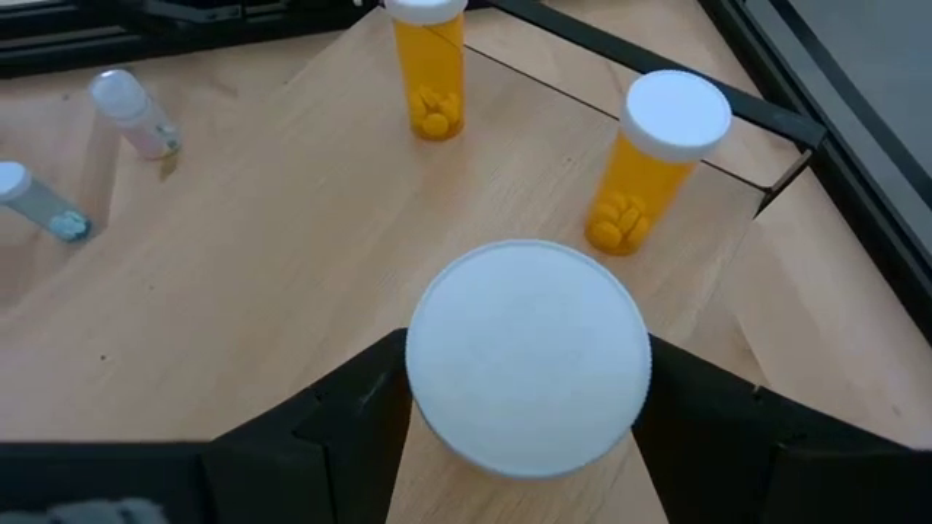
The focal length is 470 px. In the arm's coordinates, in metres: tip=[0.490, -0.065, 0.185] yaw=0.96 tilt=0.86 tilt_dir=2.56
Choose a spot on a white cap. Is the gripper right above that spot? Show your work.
White cap: pixel (529, 350)
Going straight down, the gripper lands at: (513, 344)
Offset right in the picture ~ 0.001 m
Offset up in the picture ~ -0.010 m
Picture right, in the arm's axes = (cos(yaw), sin(yaw)) = (cos(0.96), sin(0.96)) = (0.574, 0.819)
Picture up, in the arm's axes = (-sin(yaw), cos(yaw)) = (-0.819, 0.574)
Move = offset right * picture right + offset up * picture up = 0.001 * (0.574, 0.819) + (-0.010) * (-0.819, 0.574) = (0.009, -0.005) m
Target = tip + move = (0.490, -0.065) + (0.009, -0.005) = (0.499, -0.070) m
Length of the move = sqrt(0.009**2 + (-0.005)**2) = 0.010 m
Lined up (within 0.02 m)? 0.010 < 0.02, so yes
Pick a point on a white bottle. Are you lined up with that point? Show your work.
White bottle: pixel (124, 102)
Going straight down, the gripper lands at: (513, 344)
Offset right in the picture ~ -0.261 m
Offset up in the picture ~ 0.224 m
Picture right, in the arm's axes = (cos(yaw), sin(yaw)) = (cos(0.96), sin(0.96)) = (0.574, 0.819)
Picture up, in the arm's axes = (-sin(yaw), cos(yaw)) = (-0.819, 0.574)
Move = offset right * picture right + offset up * picture up = -0.261 * (0.574, 0.819) + 0.224 * (-0.819, 0.574) = (-0.333, -0.085) m
Target = tip + move = (0.490, -0.065) + (-0.333, -0.085) = (0.157, -0.150) m
Length of the move = sqrt((-0.333)**2 + (-0.085)**2) = 0.344 m
Lined up (within 0.02 m)? 0.344 >= 0.02, so no
